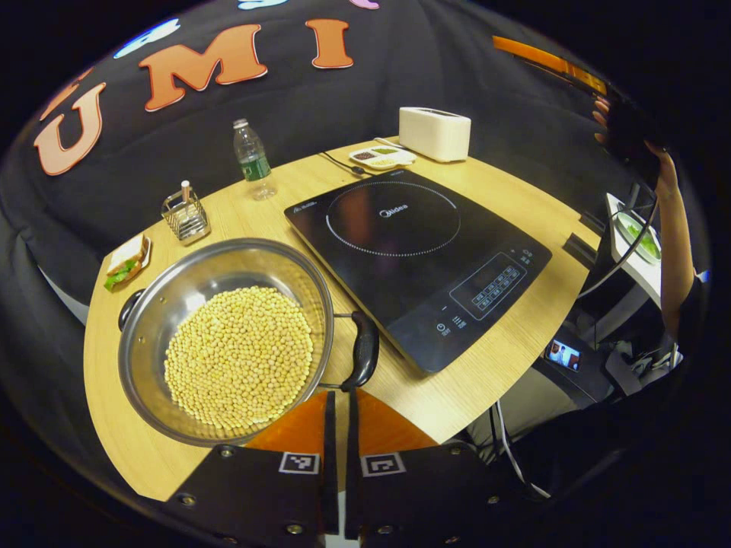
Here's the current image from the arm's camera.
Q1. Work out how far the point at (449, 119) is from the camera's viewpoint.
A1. About 42.6 cm.

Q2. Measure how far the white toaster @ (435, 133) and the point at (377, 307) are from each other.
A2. About 51.3 cm.

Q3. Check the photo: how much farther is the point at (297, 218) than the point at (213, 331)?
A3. About 10.3 cm.

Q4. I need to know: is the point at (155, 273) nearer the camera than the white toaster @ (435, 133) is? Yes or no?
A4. Yes.

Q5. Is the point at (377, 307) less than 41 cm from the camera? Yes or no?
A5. Yes.

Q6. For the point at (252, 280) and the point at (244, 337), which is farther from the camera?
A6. The point at (252, 280).

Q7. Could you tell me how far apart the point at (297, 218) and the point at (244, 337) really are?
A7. About 20.7 cm.

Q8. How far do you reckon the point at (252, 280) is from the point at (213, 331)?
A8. About 9.0 cm.

